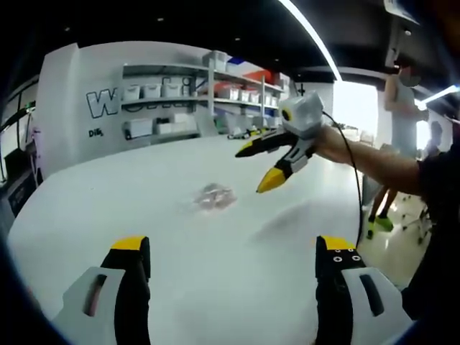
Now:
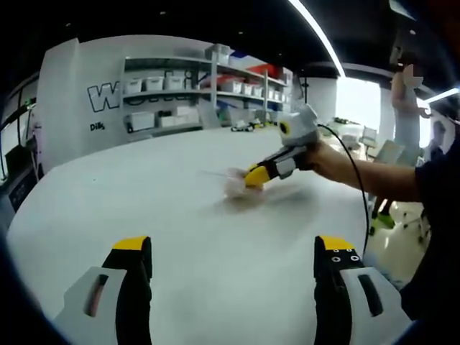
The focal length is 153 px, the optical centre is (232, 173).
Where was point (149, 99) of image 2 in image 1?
[147, 106]
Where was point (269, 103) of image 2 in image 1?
[266, 109]
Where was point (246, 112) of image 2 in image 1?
[243, 118]
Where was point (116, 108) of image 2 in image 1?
[114, 114]
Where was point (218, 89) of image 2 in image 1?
[215, 96]
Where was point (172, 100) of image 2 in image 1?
[169, 107]
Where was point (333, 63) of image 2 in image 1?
[329, 68]
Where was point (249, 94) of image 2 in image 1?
[246, 100]
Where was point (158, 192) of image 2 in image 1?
[154, 201]
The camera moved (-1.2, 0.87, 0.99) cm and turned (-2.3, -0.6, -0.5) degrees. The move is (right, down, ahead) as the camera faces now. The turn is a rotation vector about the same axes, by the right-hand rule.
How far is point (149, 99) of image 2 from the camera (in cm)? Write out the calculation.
Same point in image 1: (147, 106)
Lens distortion: too large to triangulate
Depth ~ 193.7 cm
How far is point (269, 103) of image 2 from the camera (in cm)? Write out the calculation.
Same point in image 1: (266, 109)
Lens distortion: too large to triangulate
Depth ~ 354.6 cm
